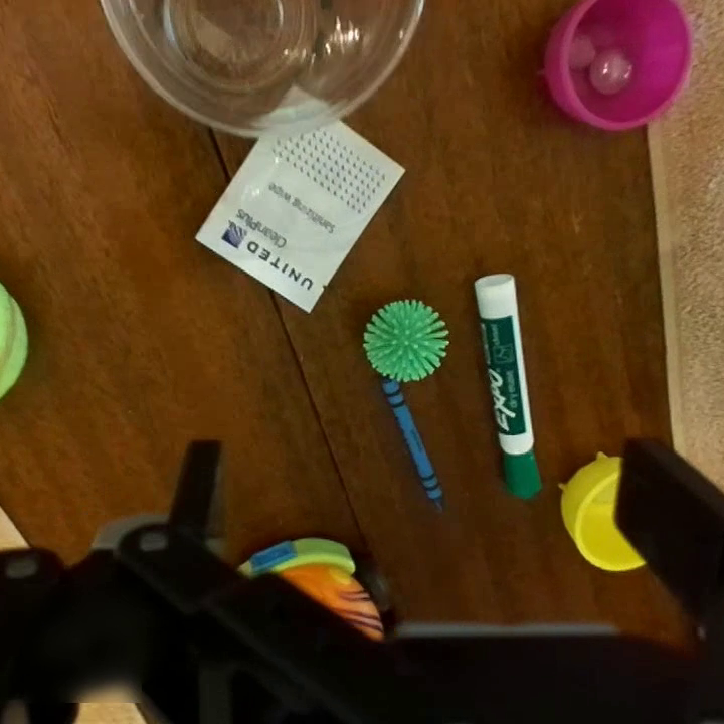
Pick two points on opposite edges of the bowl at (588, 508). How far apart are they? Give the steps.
Actual size: about 6.0 cm
Opposite edges: (586, 464), (610, 571)
Size in pixels = sqrt((610 - 586)^2 + (571 - 464)^2) = 110 px
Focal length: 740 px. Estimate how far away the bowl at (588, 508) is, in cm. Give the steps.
Distance from the camera = focal length * actual size / size in pixels = 740 * 6.0 / 110 = 40.4 cm
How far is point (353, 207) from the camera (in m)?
0.34
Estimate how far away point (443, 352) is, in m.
0.34
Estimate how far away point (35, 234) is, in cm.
32.6
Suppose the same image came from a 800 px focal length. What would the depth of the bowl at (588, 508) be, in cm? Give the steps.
Distance from the camera = focal length * actual size / size in pixels = 800 * 6.0 / 110 = 43.6 cm
